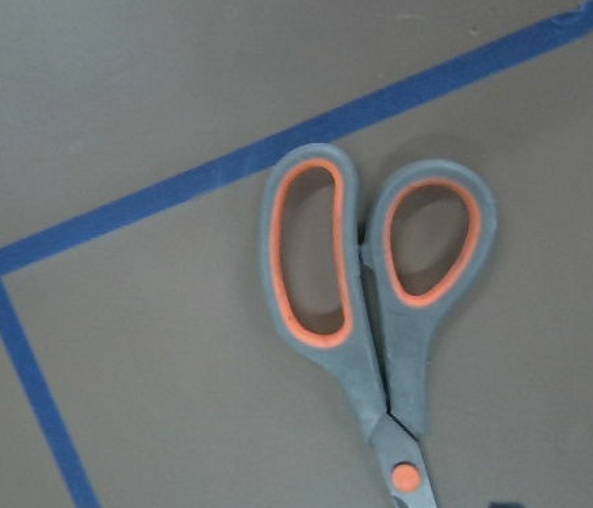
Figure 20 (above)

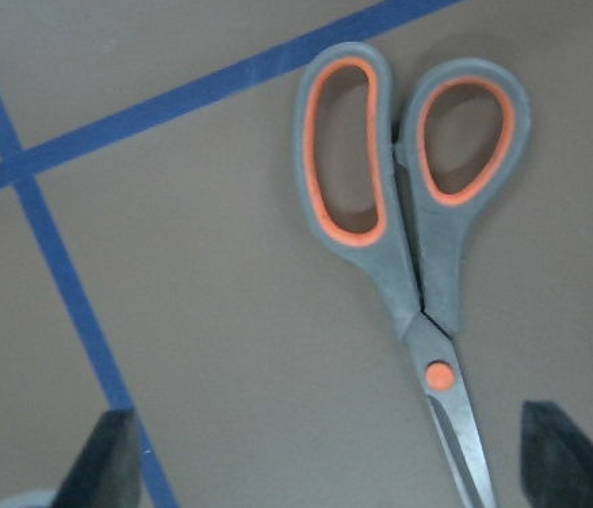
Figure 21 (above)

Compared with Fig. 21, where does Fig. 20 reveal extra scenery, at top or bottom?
top
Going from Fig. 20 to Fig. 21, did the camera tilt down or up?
down
